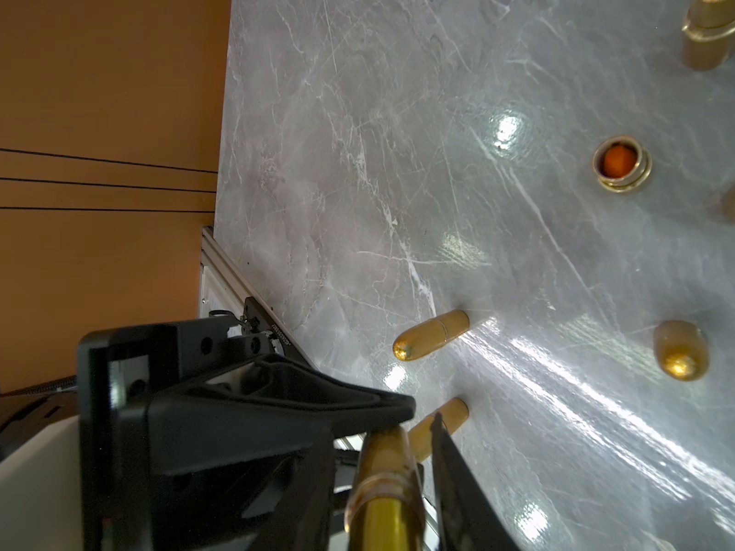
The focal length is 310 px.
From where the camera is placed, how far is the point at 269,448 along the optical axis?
0.097 metres

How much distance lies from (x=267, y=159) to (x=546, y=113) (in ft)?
1.115

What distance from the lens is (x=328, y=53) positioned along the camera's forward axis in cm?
30.7

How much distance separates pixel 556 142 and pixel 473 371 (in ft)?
0.510

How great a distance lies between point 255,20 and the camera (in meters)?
0.396

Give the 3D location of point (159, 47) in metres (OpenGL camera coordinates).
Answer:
(-0.293, 0.302, -0.447)

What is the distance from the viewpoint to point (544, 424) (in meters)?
0.198

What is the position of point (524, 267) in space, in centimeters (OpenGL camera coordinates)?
(10.3, 0.5, -19.6)

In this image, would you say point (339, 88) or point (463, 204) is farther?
point (339, 88)

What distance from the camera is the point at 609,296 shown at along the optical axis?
16.5 centimetres

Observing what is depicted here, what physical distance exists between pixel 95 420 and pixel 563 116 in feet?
0.803

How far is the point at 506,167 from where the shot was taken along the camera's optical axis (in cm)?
19.6

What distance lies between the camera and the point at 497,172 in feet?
0.659

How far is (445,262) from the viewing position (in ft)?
0.781

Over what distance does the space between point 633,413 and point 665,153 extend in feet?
0.420

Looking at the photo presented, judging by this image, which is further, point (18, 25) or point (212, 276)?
point (212, 276)

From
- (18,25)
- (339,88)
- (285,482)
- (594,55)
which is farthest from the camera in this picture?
(18,25)

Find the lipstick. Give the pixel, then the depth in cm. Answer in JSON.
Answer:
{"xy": [389, 476], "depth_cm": 8.0}
